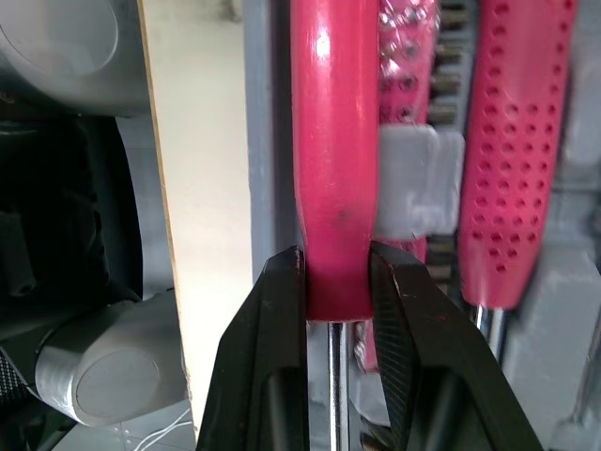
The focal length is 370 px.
> What's the depth of point [327, 436] in this frame, in m?
The estimated depth of point [327, 436] from the camera is 0.136 m.
> Depth estimate for point [317, 129], please. Report lengths in m.
The distance from the camera to point [317, 129] is 0.082 m.
> Tell me the distance between the camera and point [156, 99]. Report lengths in m.
The estimated depth of point [156, 99] from the camera is 0.136 m.
> Can you tell me whether point [346, 307] or point [236, 199] is closer to the camera?
Between point [346, 307] and point [236, 199], the one closer to the camera is point [346, 307].
> Point [120, 419] — depth, in m?
In camera coordinates, point [120, 419] has a depth of 0.277 m.
> the depth at point [109, 68], in m?
Looking through the camera, point [109, 68] is about 0.214 m away.
